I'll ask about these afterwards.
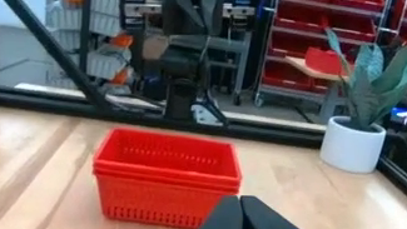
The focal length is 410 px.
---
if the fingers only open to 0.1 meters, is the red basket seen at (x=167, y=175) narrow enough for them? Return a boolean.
false
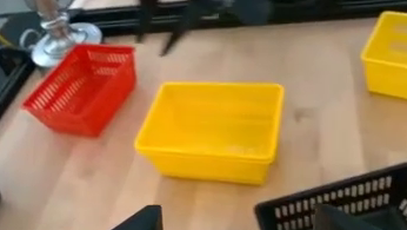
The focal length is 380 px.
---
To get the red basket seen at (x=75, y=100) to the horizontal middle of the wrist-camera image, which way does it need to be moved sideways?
right
